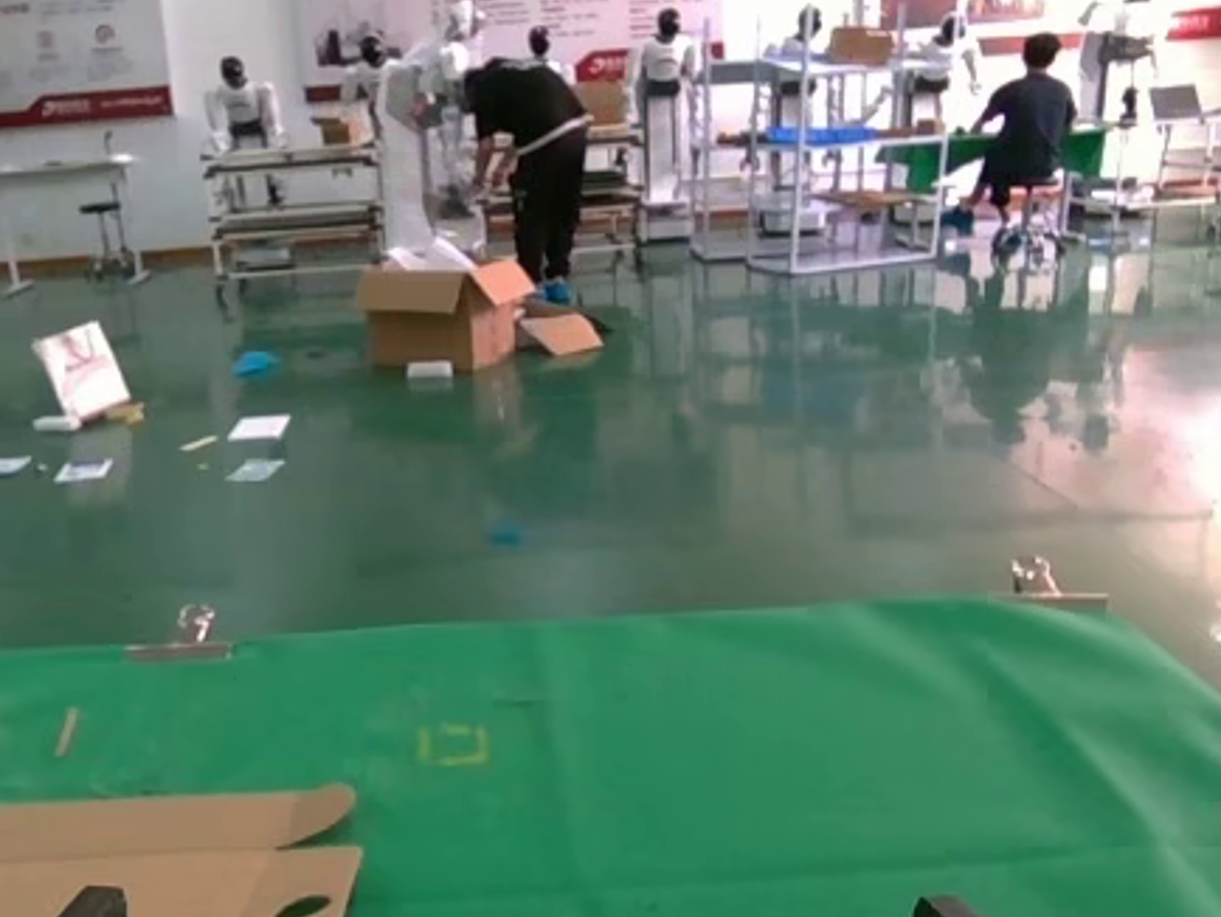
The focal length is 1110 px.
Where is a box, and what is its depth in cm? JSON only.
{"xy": [426, 313], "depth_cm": 450.1}
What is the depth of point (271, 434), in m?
4.055
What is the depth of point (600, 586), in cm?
269.8
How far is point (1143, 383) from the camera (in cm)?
379.0
